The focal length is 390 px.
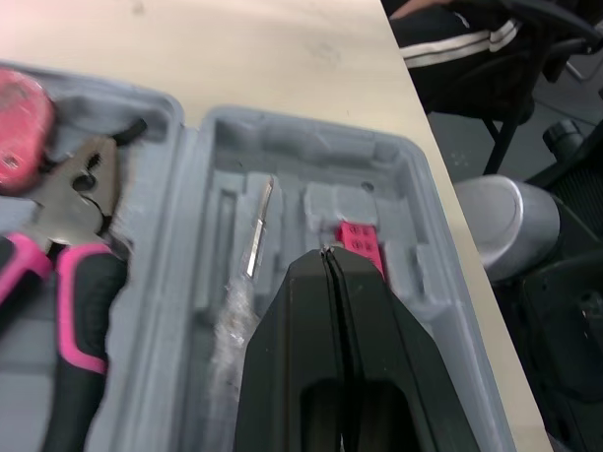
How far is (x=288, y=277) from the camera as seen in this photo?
0.08 metres

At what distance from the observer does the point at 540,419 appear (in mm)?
147

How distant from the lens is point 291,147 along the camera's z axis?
19.1cm

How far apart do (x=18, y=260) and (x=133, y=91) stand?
9.5 cm

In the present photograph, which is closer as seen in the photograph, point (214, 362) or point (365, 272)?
point (365, 272)

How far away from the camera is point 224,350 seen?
119 millimetres

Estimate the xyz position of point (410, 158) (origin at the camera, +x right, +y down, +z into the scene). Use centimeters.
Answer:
(5.5, -3.5, 20.2)

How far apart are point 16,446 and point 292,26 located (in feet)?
0.89

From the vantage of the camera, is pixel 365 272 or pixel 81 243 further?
pixel 81 243

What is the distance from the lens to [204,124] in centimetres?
18.0

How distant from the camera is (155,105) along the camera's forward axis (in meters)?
0.18

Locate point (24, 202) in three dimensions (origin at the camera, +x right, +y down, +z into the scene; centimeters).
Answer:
(-10.2, -0.9, 14.0)

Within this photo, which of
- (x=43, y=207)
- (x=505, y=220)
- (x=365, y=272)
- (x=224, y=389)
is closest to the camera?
(x=365, y=272)

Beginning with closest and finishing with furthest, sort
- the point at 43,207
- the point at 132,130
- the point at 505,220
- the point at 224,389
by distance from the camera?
1. the point at 224,389
2. the point at 43,207
3. the point at 132,130
4. the point at 505,220

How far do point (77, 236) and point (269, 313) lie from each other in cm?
9.7

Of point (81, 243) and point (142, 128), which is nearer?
point (81, 243)

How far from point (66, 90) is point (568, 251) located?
14.03 inches

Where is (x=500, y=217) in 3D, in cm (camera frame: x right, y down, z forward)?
(16.3, -0.7, 32.3)

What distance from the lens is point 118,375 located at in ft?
0.37

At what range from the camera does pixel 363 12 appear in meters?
0.31

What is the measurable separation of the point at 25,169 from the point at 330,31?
220mm

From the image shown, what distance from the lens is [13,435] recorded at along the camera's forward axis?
4.06 inches

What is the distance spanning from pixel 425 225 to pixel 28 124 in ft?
0.56
